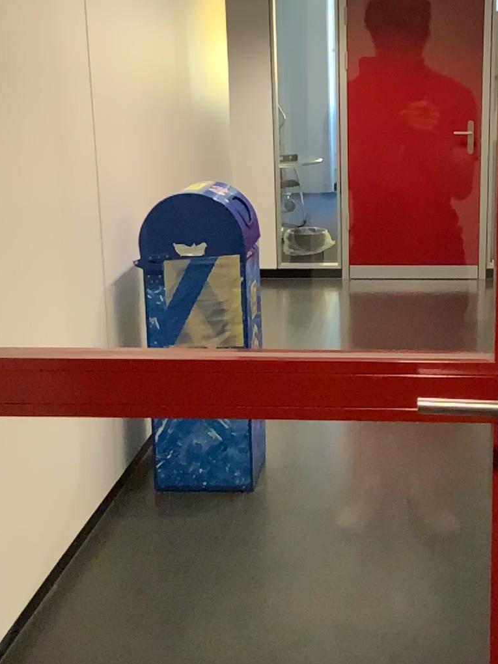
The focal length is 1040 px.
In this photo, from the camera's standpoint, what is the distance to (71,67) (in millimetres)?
3246

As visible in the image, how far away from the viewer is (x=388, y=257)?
10.4 feet

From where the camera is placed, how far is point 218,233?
3.63 metres

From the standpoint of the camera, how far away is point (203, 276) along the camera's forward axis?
367 cm

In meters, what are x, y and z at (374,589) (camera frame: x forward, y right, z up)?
(3.07, 0.37, -0.76)

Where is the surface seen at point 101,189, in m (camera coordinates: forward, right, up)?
(3.61, -0.51, 0.49)

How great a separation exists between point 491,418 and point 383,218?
183 cm

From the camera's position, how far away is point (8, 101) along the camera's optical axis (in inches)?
108

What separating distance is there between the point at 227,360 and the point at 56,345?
5.35 ft

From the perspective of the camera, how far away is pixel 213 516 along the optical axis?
3636mm

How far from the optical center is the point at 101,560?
333cm

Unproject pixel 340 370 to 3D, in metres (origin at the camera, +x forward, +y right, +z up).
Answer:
(1.49, 0.13, -0.05)

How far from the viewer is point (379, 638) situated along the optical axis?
281 cm

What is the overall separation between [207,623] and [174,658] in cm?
19

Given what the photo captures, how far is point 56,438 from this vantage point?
128 inches
